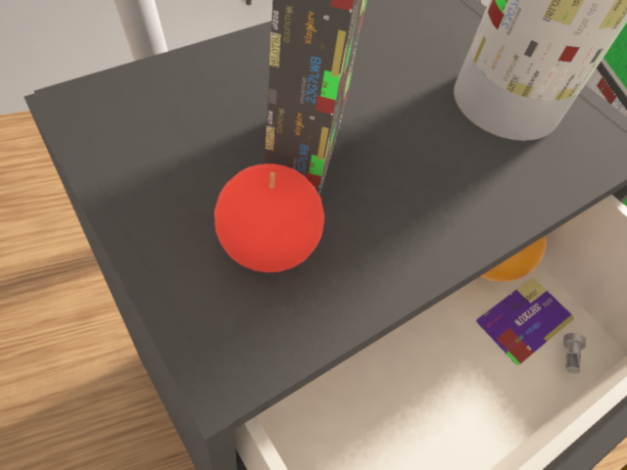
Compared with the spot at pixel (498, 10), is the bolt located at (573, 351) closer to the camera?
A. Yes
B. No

B

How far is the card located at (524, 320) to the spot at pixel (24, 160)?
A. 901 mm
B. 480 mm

A

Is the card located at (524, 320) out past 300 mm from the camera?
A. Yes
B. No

A

